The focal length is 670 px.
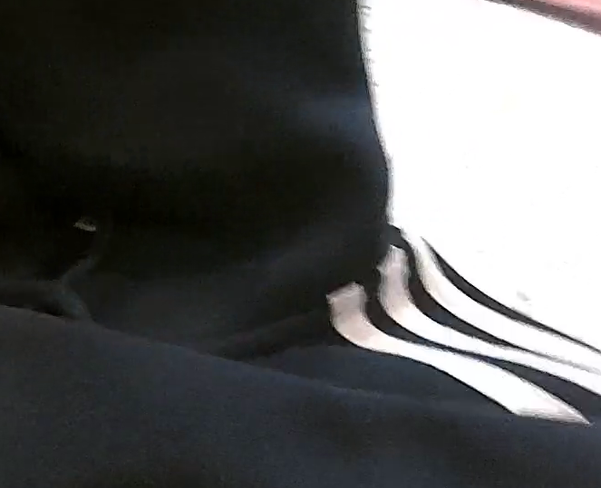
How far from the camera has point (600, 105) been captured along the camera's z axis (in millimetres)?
542

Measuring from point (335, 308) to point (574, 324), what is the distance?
0.348 ft

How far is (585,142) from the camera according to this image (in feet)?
1.481

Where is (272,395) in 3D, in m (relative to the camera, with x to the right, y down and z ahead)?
(-0.006, 0.033, 0.146)

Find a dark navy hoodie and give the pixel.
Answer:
[50, 429]

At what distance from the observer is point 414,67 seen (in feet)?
1.751

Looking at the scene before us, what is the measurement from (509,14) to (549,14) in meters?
0.099

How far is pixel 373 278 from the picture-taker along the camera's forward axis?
24.6 cm

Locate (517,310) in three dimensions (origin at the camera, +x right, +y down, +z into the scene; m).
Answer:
(0.088, 0.023, 0.263)

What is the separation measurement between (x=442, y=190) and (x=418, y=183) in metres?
0.013

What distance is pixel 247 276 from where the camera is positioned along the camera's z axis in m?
0.224

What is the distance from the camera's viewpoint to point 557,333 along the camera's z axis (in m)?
0.251

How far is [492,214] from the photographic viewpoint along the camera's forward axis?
1.093 feet

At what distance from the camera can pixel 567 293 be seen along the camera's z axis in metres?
0.280
